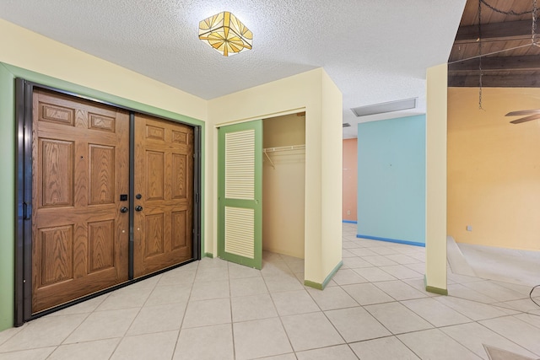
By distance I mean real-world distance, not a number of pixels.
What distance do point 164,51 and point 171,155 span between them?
1362mm

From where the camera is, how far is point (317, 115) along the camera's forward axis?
8.22ft

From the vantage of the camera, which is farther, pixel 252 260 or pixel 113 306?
pixel 252 260

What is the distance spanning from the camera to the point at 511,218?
316cm

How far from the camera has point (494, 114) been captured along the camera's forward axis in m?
3.14

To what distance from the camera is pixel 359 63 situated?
7.96 ft

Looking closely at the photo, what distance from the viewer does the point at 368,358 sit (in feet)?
4.85

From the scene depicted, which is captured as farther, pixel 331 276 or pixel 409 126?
pixel 409 126

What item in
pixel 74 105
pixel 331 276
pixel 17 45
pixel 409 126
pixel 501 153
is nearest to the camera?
pixel 17 45

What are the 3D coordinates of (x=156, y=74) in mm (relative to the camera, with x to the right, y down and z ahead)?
(-1440, -1338, 2666)

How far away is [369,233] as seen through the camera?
4.78 metres

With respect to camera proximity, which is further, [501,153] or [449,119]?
[501,153]

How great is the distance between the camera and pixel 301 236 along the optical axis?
11.7 feet

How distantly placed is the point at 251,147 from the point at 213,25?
1641 mm

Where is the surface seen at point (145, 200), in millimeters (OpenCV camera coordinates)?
(-1637, 266, 2764)

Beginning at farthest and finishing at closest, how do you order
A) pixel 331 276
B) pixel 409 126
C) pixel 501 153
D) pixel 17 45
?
pixel 409 126, pixel 501 153, pixel 331 276, pixel 17 45

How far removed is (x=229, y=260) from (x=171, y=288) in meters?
0.99

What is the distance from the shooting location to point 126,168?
258 cm

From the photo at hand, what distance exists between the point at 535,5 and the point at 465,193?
2.47 m

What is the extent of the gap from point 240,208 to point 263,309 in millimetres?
1472

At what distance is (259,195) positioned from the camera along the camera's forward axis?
3.03 meters

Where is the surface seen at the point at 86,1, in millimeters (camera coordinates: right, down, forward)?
(-1371, -1336, 1569)

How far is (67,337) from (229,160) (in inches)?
96.9
